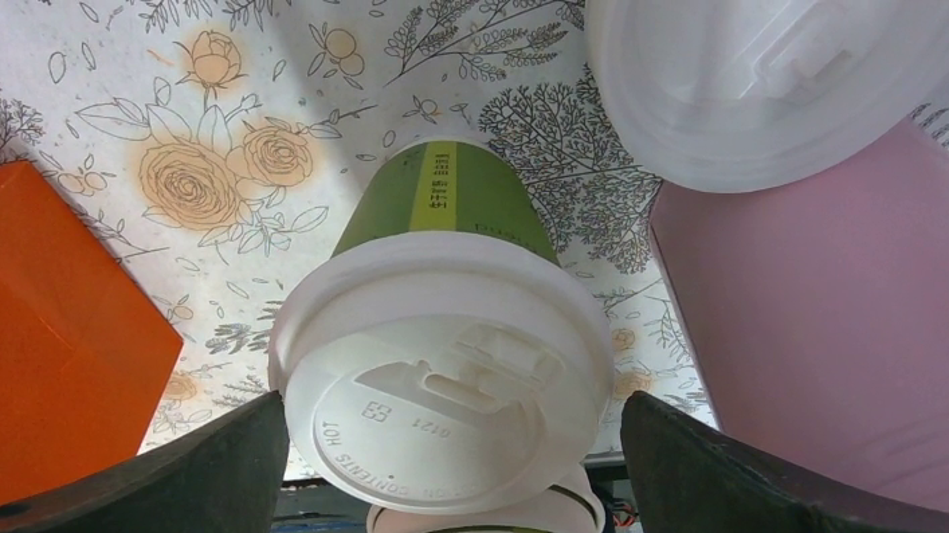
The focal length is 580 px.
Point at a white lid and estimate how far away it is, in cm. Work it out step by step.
Position in the image: (440, 355)
Edges: (270, 373), (611, 373)
Size in pixels = 611 - 270 = 341 px
Actual size ≈ 8.3 cm
Depth = focal length * actual size / size in pixels = 580 * 8.3 / 341 = 14.1 cm
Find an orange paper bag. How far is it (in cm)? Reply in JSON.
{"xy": [30, 343], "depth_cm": 20.9}
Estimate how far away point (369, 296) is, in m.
0.13
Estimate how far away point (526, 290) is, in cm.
13.1
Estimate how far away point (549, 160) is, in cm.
22.8
